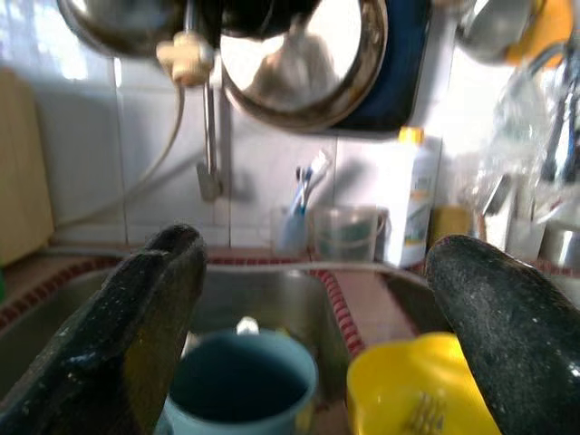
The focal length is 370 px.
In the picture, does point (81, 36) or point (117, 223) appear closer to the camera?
point (81, 36)

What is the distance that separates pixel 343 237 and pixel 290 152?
186 millimetres

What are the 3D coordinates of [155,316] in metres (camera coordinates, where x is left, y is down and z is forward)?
(0.026, 0.019, 0.067)

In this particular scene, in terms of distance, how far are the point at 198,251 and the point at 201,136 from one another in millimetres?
570

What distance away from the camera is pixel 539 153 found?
512 mm

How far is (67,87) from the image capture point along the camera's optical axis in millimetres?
599

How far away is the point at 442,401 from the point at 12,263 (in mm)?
615

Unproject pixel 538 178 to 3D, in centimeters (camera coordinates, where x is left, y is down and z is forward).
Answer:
(-34.4, -5.0, 51.0)

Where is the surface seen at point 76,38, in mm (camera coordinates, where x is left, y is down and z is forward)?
(351, -284, 584)

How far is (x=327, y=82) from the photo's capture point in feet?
1.760

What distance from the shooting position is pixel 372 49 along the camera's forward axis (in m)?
0.546

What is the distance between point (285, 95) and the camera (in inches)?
21.90

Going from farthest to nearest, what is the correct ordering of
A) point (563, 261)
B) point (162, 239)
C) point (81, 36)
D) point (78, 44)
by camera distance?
point (563, 261), point (78, 44), point (81, 36), point (162, 239)

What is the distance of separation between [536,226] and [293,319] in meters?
0.462

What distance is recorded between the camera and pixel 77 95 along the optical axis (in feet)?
1.980

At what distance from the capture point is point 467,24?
560mm

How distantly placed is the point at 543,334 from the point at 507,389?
16 mm

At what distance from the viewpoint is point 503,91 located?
577 millimetres

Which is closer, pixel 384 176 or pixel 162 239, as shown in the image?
pixel 162 239

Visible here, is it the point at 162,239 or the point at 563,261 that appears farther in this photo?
the point at 563,261

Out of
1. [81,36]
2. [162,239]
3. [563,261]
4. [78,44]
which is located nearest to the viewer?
[162,239]

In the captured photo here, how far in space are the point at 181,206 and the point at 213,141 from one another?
135mm

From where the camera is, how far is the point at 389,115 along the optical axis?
1.965 feet
